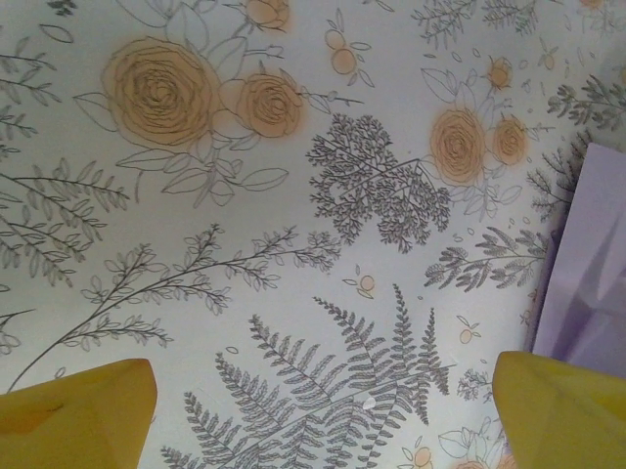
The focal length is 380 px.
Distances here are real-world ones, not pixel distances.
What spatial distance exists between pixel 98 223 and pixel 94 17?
0.232ft

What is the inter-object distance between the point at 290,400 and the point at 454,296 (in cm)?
10.2

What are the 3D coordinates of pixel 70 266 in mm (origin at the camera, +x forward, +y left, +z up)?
(128, 83, -11)

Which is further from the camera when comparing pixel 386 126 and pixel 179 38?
pixel 386 126

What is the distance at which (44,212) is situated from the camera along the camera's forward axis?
0.407 feet

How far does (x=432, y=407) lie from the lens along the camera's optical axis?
0.20 meters

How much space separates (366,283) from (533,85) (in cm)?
16.7

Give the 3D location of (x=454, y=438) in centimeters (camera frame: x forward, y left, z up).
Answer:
(20.7, -7.6, -11.1)

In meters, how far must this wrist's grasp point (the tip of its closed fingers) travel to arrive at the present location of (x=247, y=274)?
0.07

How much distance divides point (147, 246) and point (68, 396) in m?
0.07

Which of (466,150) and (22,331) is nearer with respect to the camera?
(22,331)

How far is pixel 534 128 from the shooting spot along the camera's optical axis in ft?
0.76

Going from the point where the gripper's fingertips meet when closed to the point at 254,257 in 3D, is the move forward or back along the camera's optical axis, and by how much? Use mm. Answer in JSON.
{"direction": "forward", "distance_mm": 62}

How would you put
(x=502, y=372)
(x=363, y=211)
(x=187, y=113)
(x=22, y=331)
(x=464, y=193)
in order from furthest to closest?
(x=464, y=193) → (x=363, y=211) → (x=187, y=113) → (x=22, y=331) → (x=502, y=372)

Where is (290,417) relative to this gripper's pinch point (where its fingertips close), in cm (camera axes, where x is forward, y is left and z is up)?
(7.0, 1.3, -4.5)

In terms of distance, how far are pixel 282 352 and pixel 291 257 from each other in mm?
40

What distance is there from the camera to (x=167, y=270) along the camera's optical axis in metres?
0.14

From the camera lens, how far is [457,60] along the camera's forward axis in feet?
0.67

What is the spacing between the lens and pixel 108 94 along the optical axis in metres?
0.13

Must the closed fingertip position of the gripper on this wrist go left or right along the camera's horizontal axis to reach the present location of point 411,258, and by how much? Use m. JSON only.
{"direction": "right", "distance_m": 0.046}

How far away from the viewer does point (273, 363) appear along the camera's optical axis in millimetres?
160

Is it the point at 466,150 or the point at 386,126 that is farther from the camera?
the point at 466,150

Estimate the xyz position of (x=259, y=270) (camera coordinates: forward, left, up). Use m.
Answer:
(0.157, 0.023, -0.014)

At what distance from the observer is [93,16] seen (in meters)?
0.13

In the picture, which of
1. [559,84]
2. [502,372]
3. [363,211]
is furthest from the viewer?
[559,84]

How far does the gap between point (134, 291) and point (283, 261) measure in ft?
0.19

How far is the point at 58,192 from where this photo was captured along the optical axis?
126mm
